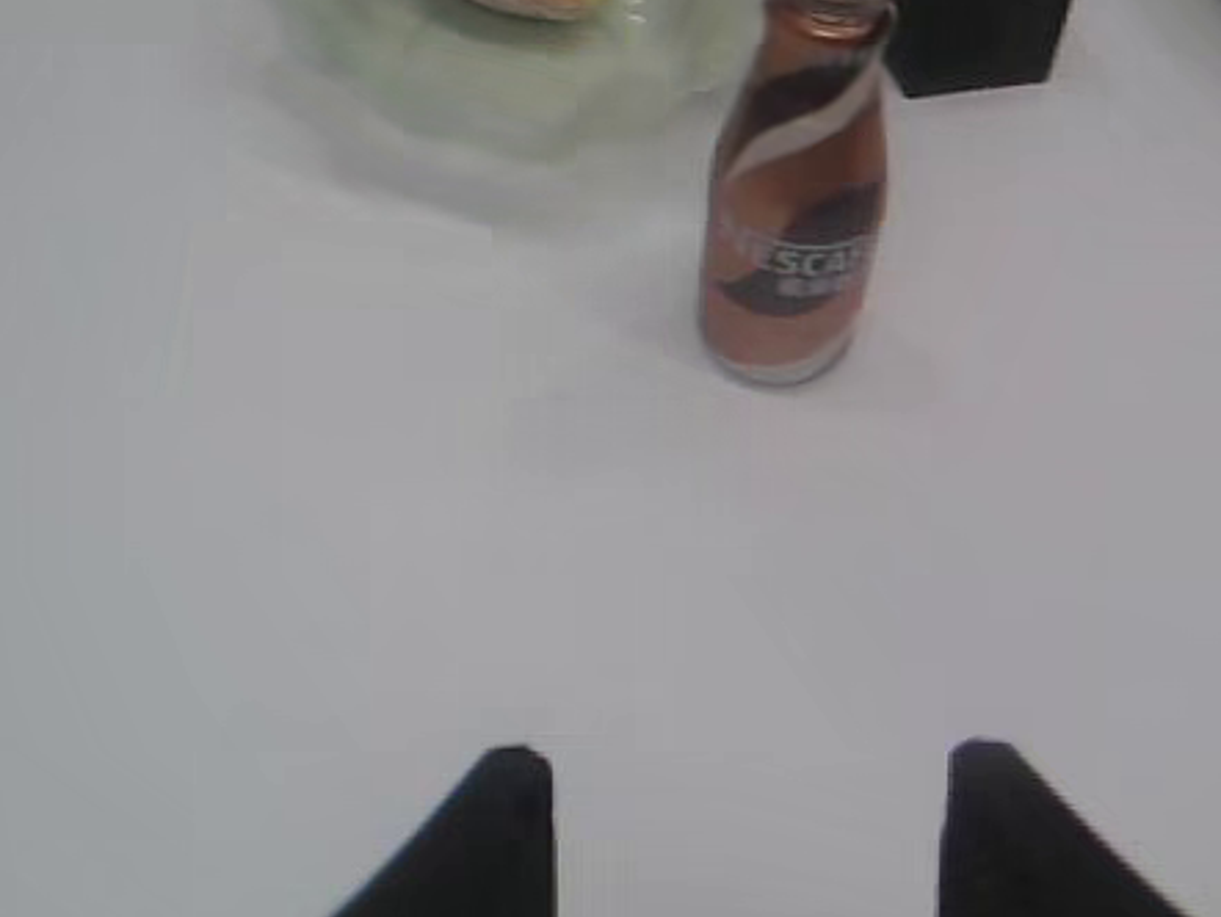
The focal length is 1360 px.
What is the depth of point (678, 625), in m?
0.412
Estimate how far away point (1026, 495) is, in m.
0.460
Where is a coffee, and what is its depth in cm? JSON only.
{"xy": [802, 145], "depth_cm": 40.5}
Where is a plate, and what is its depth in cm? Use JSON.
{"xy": [393, 62], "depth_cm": 56.1}
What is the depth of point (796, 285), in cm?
43.9
